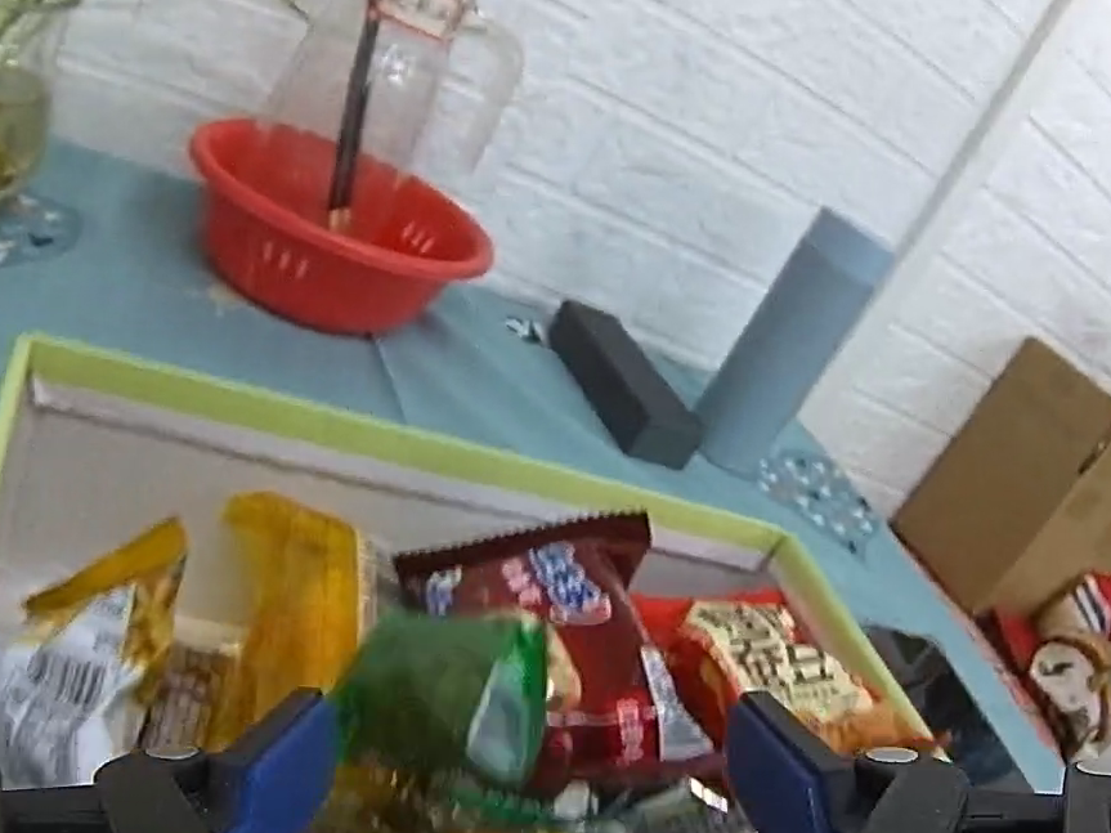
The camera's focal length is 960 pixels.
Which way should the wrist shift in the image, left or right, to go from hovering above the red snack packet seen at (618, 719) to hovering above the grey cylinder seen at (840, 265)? right
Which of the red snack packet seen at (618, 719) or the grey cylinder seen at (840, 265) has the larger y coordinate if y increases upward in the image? the grey cylinder
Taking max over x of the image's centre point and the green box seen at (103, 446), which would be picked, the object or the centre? the centre
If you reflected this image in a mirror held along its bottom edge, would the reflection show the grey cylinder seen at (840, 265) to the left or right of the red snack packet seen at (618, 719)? right
